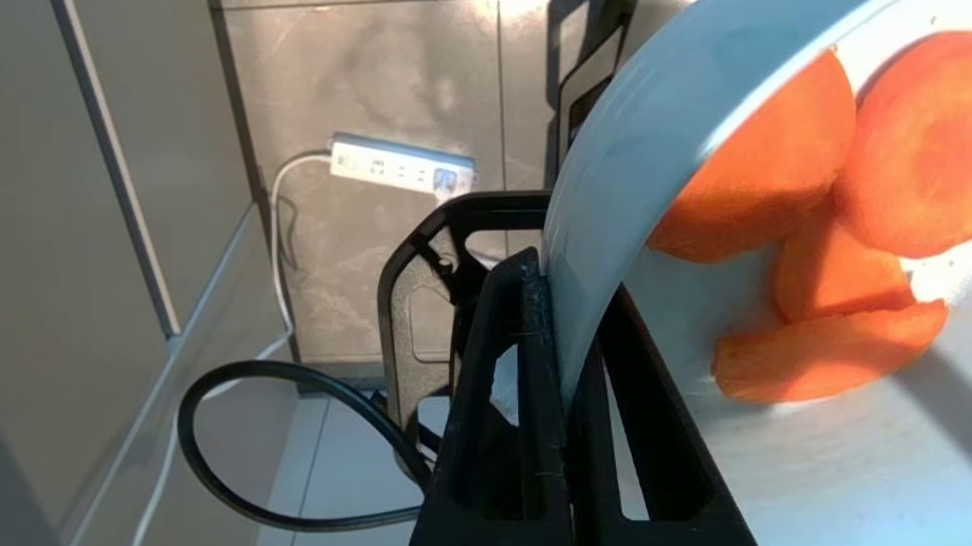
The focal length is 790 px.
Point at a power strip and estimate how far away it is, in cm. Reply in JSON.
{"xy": [381, 162], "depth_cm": 114.8}
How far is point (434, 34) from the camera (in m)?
1.071
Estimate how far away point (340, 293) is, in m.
1.322
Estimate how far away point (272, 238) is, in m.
1.214
